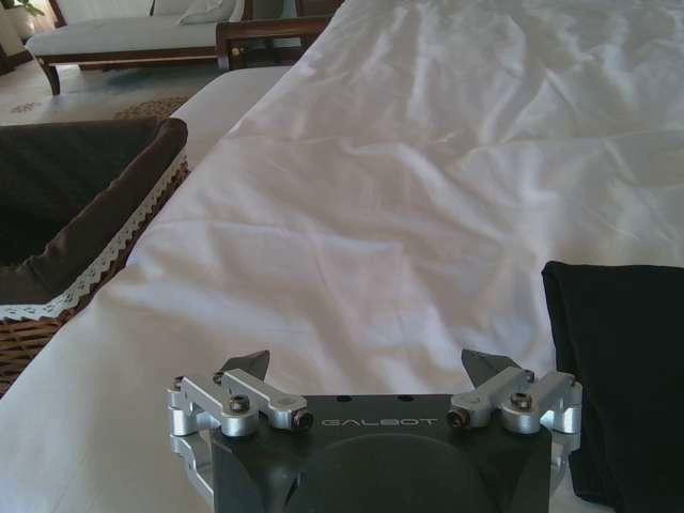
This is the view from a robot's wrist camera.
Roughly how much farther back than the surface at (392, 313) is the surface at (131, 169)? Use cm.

13.8

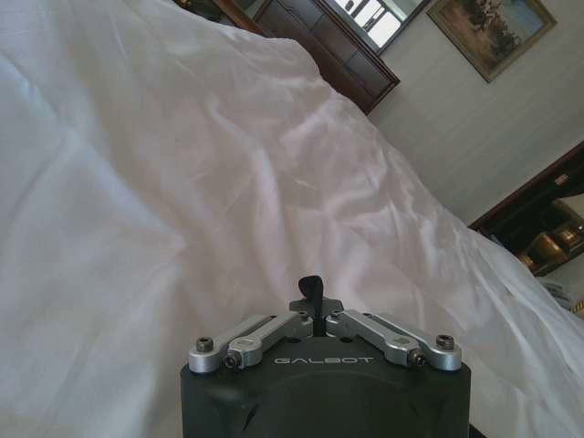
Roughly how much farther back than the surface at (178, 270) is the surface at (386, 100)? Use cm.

297.6

